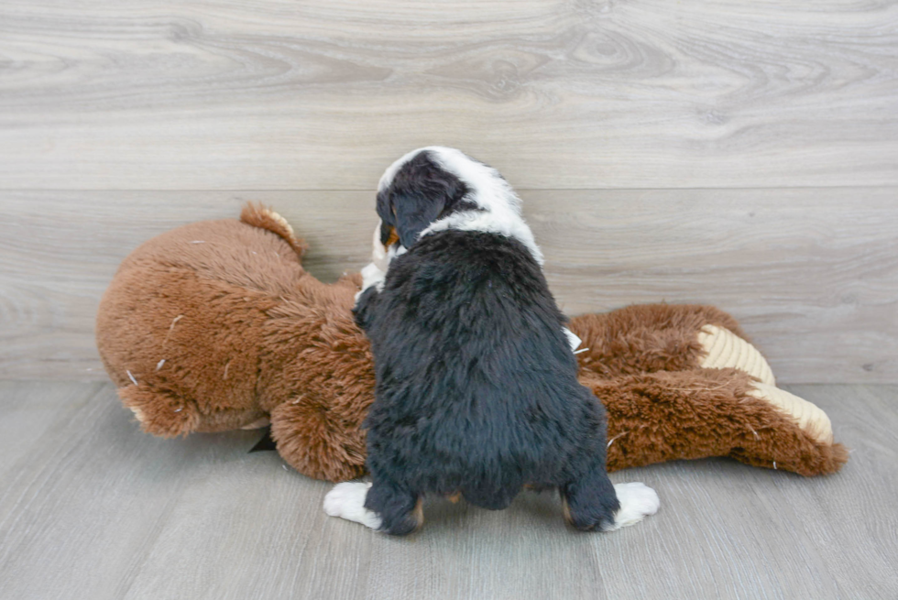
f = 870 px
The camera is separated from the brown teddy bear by 710 mm.
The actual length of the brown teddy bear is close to 612 mm.
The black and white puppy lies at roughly 605 mm from the camera.
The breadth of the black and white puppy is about 141 mm.
